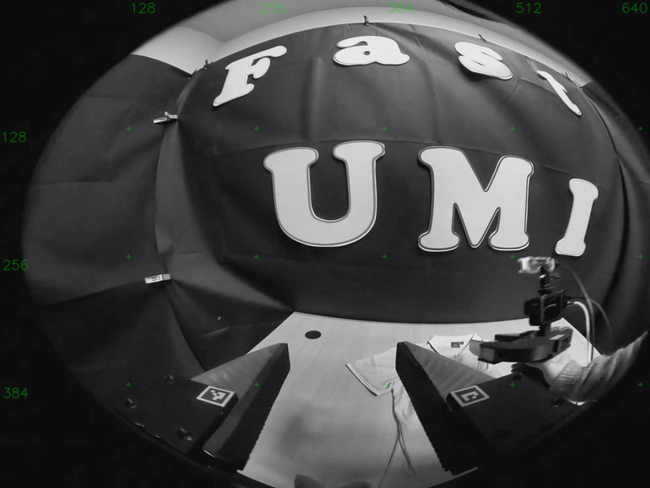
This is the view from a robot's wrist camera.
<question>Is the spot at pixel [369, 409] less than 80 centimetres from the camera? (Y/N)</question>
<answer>Y</answer>
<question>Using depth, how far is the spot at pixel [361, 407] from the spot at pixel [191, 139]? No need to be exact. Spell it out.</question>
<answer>one hundred four centimetres</answer>
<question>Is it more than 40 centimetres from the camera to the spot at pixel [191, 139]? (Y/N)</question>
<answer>Y</answer>
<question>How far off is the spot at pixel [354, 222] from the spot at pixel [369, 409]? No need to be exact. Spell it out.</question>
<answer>fifty-three centimetres</answer>
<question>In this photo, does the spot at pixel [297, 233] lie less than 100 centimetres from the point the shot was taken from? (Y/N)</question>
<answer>Y</answer>
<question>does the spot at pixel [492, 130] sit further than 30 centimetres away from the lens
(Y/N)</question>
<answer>Y</answer>
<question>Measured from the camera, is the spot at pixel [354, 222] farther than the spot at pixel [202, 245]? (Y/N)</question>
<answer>N</answer>
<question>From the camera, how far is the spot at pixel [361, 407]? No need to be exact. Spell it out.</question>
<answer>thirty-three centimetres</answer>
